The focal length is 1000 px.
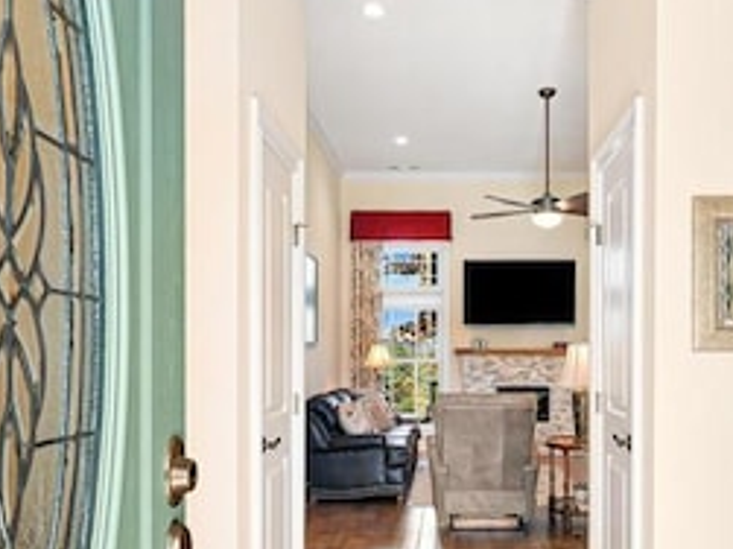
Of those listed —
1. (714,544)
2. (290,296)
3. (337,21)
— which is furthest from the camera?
(337,21)

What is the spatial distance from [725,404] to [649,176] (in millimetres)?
805

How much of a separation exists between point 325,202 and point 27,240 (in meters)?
8.71

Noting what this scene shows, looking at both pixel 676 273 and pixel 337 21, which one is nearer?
pixel 676 273

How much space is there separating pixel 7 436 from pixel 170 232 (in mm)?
478

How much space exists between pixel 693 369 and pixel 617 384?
82 centimetres

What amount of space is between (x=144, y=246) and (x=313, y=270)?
7.86 m

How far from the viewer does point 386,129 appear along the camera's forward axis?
8847 mm

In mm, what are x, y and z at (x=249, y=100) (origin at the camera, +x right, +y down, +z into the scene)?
(-382, -580, 3565)

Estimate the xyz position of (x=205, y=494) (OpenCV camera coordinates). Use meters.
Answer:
(-0.52, 0.72, 3.29)

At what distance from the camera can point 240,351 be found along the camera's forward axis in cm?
342

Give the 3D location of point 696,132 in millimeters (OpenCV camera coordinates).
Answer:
(1074, -459, 3207)

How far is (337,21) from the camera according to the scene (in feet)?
19.8

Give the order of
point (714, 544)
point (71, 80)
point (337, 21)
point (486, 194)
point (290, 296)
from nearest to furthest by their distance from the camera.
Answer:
point (71, 80), point (714, 544), point (290, 296), point (337, 21), point (486, 194)

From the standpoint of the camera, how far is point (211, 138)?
11.3 feet

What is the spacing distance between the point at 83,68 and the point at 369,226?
9694 mm

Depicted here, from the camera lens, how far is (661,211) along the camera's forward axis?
322 centimetres

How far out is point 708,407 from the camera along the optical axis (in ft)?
10.3

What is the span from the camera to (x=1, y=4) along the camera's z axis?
3.04ft

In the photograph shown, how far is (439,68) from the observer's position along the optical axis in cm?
692

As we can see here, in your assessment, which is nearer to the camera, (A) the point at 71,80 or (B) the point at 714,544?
(A) the point at 71,80

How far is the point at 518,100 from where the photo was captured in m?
7.65

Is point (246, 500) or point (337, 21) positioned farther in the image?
point (337, 21)
